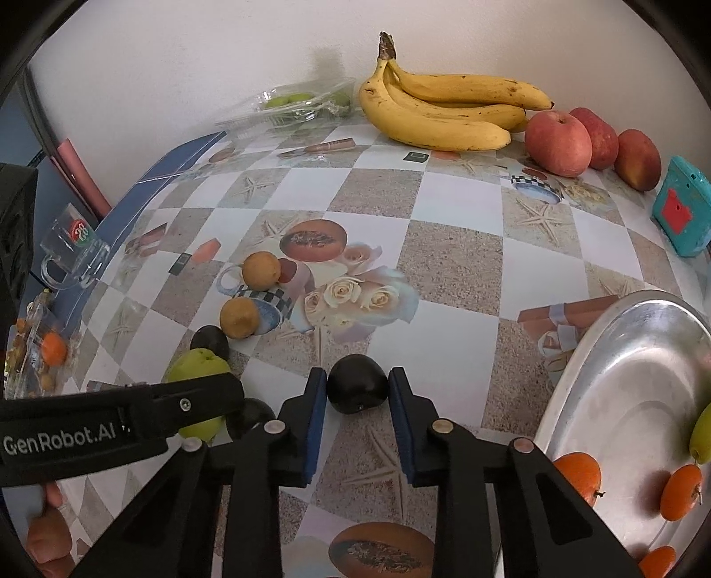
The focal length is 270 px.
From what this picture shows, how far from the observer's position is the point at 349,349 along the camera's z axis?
0.474 ft

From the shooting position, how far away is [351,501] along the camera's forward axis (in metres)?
0.104

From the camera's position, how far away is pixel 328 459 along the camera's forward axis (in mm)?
116

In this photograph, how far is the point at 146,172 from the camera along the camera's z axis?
1.500 feet

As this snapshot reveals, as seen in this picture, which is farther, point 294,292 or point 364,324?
point 294,292

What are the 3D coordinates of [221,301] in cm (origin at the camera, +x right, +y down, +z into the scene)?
(-9.6, -0.3, 18.1)

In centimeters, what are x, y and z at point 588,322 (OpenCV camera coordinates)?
(14.2, 1.0, 12.0)

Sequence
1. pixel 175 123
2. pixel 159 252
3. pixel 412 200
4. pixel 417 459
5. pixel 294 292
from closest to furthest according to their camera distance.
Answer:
1. pixel 417 459
2. pixel 294 292
3. pixel 412 200
4. pixel 159 252
5. pixel 175 123

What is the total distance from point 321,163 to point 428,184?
0.114m

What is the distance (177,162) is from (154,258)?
32.3 centimetres

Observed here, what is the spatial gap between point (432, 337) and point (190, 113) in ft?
2.157

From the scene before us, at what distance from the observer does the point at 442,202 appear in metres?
0.186

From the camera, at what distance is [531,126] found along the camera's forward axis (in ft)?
0.581

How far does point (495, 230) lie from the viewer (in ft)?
0.541

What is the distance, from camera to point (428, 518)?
3.65 inches

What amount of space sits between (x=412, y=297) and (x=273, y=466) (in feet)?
0.381

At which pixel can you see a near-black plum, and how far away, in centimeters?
(357, 385), 11.1 centimeters

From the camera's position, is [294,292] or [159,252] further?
[159,252]
